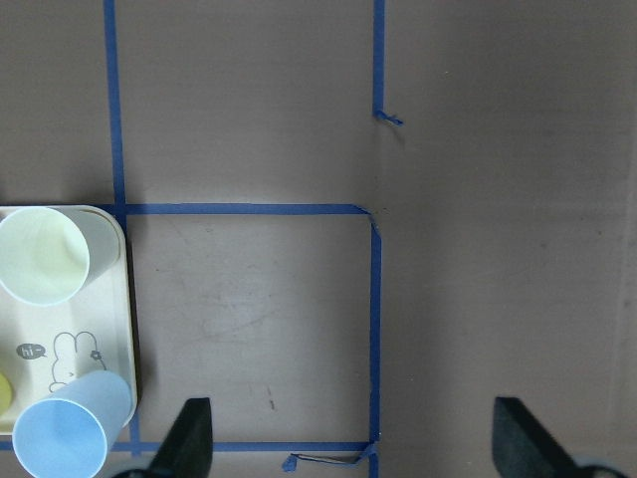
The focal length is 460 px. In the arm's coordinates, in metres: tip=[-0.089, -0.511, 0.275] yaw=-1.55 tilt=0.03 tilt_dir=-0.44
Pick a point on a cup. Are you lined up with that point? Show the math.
Cup: at (56, 251)
Where the gripper would land: (332, 276)
Error right in the picture ~ -0.258 m
Error up in the picture ~ 0.028 m
Picture right, in the arm's axes = (cos(yaw), sin(yaw)) = (cos(-1.55), sin(-1.55)) = (0.021, -1.000)
Picture up, in the arm's axes = (-sin(yaw), cos(yaw)) = (1.000, 0.021)
Move = error right * picture right + error up * picture up = -0.258 * (0.021, -1.000) + 0.028 * (1.000, 0.021) = (0.023, 0.259) m
New position = tip + move = (-0.089, -0.511) + (0.023, 0.259) = (-0.066, -0.252) m
Length of the move = sqrt(0.023**2 + 0.259**2) = 0.260 m
Lined up (within 0.02 m)? 0.260 >= 0.02, so no
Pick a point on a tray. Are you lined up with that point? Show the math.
Tray: at (54, 344)
Where the gripper would land: (332, 276)
Error right in the picture ~ -0.270 m
Error up in the picture ~ -0.062 m
Picture right, in the arm's axes = (cos(yaw), sin(yaw)) = (cos(-1.55), sin(-1.55)) = (0.021, -1.000)
Picture up, in the arm's axes = (-sin(yaw), cos(yaw)) = (1.000, 0.021)
Move = error right * picture right + error up * picture up = -0.270 * (0.021, -1.000) + (-0.062) * (1.000, 0.021) = (-0.068, 0.269) m
New position = tip + move = (-0.089, -0.511) + (-0.068, 0.269) = (-0.157, -0.242) m
Length of the move = sqrt((-0.068)**2 + 0.269**2) = 0.277 m
Lined up (within 0.02 m)? 0.277 >= 0.02, so no
